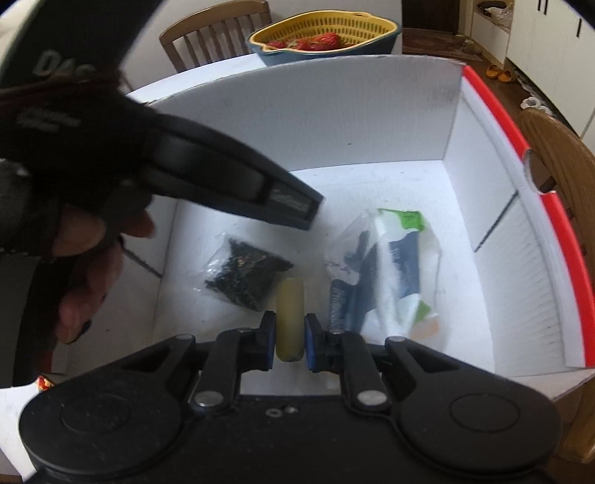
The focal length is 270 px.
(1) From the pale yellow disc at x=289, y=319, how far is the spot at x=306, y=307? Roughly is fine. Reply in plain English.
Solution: approx 7 cm
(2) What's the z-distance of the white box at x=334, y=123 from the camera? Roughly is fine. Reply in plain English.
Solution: Its depth is about 21 cm.
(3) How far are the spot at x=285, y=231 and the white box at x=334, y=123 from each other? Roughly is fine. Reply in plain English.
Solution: My estimate is 10 cm.
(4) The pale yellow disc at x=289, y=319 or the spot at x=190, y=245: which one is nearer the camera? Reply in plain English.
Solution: That would be the pale yellow disc at x=289, y=319.
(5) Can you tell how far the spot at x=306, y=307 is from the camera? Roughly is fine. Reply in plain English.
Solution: About 20 cm from the camera.
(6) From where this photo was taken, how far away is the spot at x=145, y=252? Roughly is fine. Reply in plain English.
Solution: About 21 cm.
